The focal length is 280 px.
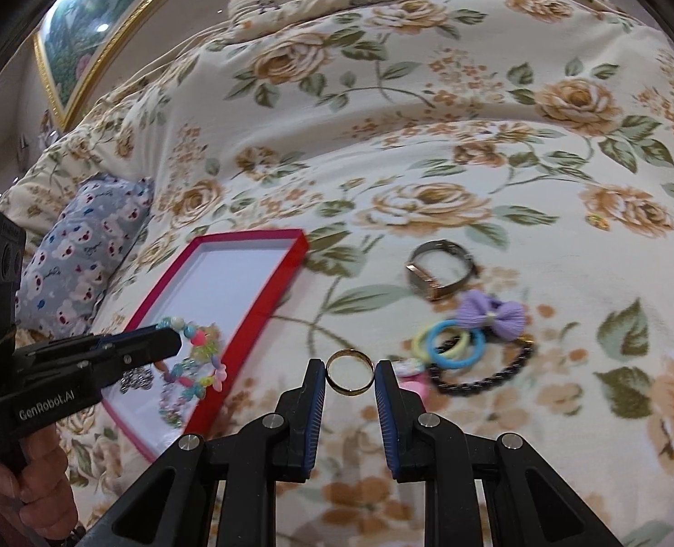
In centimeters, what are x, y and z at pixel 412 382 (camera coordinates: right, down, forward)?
(4.8, 6.9, 16.5)

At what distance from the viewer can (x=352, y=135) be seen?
1.672ft

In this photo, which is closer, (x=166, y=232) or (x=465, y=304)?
(x=465, y=304)

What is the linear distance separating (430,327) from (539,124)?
0.463 metres

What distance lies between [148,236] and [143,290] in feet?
0.941

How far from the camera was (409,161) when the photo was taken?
0.409 m

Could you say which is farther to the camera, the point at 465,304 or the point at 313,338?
the point at 313,338

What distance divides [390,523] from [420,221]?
0.279m

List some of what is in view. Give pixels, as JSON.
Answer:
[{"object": "gold ring", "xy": [350, 370]}]

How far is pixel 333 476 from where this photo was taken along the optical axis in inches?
5.30

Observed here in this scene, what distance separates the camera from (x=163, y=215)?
65.9cm

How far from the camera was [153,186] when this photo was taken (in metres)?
0.699

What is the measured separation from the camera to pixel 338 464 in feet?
0.461

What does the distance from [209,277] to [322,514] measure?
33.2 centimetres

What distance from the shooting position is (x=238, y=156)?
0.570 m

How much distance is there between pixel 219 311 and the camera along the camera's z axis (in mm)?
304

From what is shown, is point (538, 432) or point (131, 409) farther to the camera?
point (131, 409)

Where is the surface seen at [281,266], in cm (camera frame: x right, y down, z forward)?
(-5.8, -0.7, 28.9)
